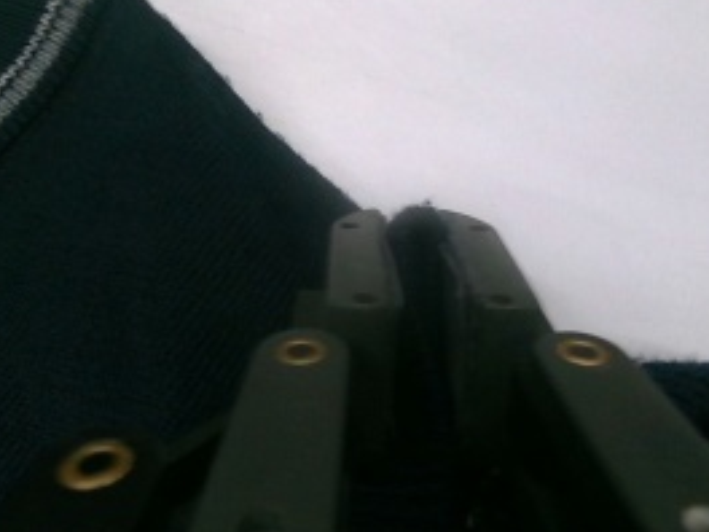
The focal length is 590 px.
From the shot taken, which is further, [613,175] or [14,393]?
[613,175]

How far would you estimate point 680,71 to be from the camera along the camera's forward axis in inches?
6.20

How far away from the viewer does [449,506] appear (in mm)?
82

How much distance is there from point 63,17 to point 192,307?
10.1 centimetres

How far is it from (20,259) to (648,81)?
0.162 meters

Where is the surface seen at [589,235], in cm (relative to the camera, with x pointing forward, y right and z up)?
(13.1, 5.3, 0.7)

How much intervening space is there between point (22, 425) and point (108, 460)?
0.172 ft

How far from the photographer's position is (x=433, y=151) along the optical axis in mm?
143

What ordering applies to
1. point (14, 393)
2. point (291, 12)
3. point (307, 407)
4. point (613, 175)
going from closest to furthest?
point (307, 407) < point (14, 393) < point (613, 175) < point (291, 12)

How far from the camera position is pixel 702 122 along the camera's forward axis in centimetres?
14.8

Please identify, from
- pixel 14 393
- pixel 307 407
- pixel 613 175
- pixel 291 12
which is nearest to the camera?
pixel 307 407

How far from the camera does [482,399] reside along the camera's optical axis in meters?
0.079

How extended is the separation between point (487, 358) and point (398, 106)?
9.1 cm

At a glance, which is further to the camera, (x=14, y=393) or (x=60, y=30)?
(x=60, y=30)

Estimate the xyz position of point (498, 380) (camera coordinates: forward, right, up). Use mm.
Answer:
(78, 19, -15)

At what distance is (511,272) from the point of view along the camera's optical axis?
0.279 ft

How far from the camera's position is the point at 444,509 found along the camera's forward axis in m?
0.082

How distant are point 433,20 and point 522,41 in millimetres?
26

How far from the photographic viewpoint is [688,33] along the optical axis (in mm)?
165

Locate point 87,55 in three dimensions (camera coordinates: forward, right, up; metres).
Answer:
(0.154, -0.071, 0.056)

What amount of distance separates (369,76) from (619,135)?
0.218 ft

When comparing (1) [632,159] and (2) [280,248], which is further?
(1) [632,159]

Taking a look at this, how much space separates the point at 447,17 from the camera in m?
0.169
